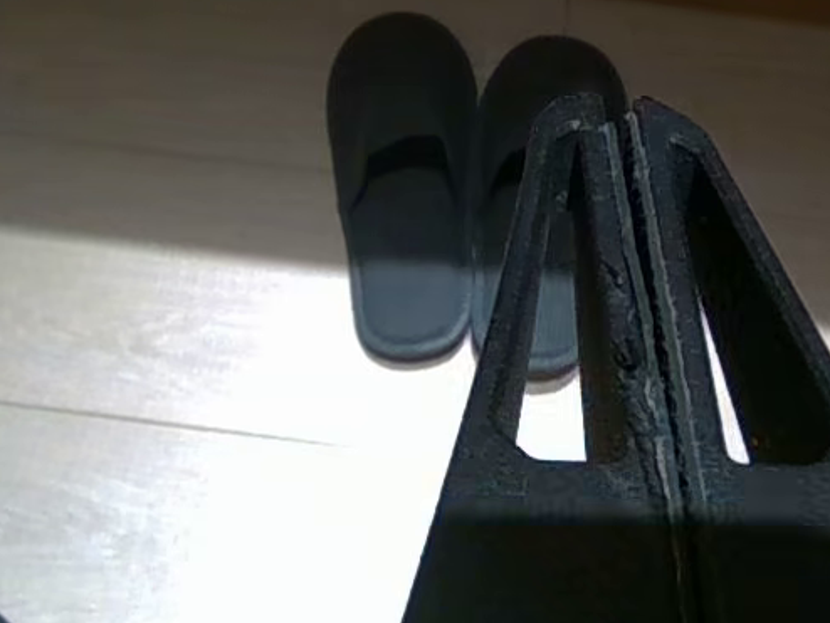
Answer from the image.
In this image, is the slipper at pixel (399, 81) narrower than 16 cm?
Yes.
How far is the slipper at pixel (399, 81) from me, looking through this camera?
Roughly 77.1 cm.
